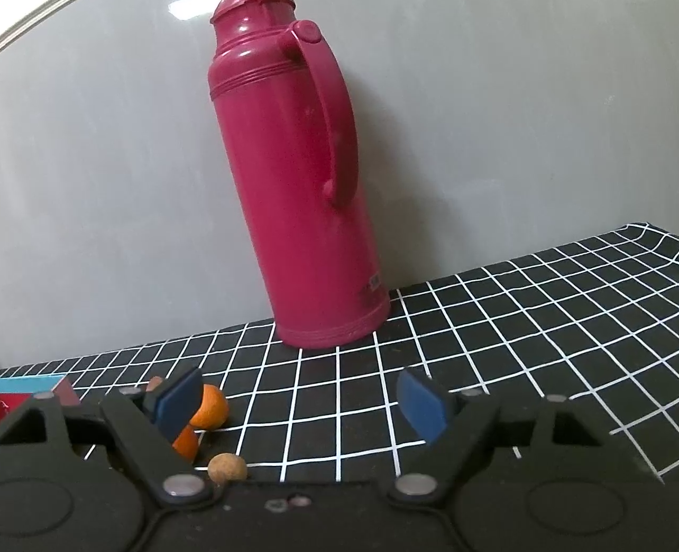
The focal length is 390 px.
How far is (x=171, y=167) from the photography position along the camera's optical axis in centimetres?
45.4

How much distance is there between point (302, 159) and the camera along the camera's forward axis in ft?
1.11

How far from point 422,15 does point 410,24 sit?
2.1 cm

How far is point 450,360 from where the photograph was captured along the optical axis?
32.6 centimetres

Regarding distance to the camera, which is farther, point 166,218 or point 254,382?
point 166,218

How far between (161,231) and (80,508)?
1.602ft

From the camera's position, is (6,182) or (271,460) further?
(6,182)

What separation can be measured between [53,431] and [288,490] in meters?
0.05

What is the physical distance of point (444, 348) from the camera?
1.125 feet

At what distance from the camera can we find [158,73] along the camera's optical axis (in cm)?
41.5

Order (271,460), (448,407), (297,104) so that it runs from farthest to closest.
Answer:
(297,104), (271,460), (448,407)

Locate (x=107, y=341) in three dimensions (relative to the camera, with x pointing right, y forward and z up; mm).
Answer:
(-356, 527, -103)

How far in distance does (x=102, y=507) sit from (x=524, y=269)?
487 mm

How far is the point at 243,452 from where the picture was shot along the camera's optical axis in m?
0.27

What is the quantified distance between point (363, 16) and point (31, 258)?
1.970 ft

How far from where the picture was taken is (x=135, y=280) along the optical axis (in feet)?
1.64

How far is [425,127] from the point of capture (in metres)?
0.45

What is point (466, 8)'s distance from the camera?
1.307ft

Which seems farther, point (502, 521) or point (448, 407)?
point (448, 407)

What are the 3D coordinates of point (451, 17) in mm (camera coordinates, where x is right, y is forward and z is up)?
(149, 403, 323)

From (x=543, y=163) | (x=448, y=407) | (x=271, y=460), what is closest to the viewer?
(x=448, y=407)

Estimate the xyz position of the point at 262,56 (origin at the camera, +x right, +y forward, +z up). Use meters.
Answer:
(-0.064, 0.304, 0.194)

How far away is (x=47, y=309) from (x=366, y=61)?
1.984 ft
